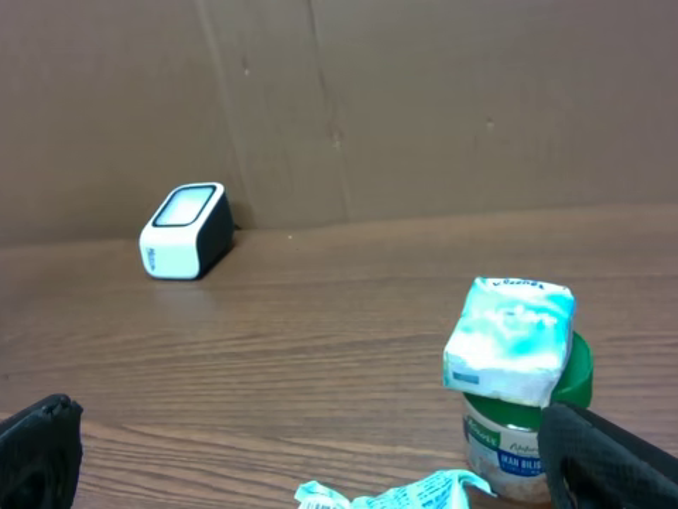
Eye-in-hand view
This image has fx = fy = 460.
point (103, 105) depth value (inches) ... 26.1
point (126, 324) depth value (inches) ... 19.8
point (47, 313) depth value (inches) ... 22.0
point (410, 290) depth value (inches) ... 18.3
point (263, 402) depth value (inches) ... 14.2
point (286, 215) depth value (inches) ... 26.5
